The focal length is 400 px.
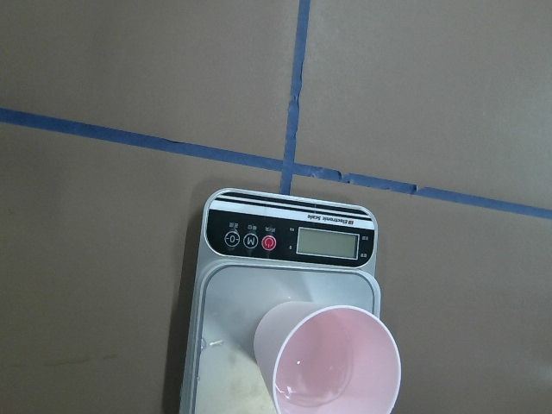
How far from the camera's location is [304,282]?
1.004 ft

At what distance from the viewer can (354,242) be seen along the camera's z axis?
1.102ft

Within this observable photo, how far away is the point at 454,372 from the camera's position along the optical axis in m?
0.382

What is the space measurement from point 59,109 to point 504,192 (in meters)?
0.414

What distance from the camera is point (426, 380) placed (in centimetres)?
37.2

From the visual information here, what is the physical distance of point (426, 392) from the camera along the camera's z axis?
371mm

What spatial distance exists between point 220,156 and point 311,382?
186 mm

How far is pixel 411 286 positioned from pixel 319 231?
115mm

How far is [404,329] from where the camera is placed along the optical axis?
1.210ft

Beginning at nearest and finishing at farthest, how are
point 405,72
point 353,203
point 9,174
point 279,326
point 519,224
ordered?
point 279,326
point 9,174
point 353,203
point 405,72
point 519,224

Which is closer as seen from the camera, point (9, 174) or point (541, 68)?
point (9, 174)

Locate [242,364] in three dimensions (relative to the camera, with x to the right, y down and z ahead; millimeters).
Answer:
(-24, 112, 290)

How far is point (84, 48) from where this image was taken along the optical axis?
0.995 feet

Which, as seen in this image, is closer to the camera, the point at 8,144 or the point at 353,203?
the point at 8,144

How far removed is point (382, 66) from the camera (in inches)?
14.85

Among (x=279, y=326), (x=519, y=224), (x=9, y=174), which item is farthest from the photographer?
(x=519, y=224)

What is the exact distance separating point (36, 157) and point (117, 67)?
90 millimetres

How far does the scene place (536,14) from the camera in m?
0.436

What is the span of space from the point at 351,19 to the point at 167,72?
17.7 centimetres

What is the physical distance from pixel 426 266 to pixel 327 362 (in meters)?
0.155

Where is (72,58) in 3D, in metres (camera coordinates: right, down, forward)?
(-0.153, -0.114, 0.300)

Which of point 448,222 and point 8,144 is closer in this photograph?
point 8,144

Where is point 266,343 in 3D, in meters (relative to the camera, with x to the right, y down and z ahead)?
(-0.006, 0.084, 0.252)
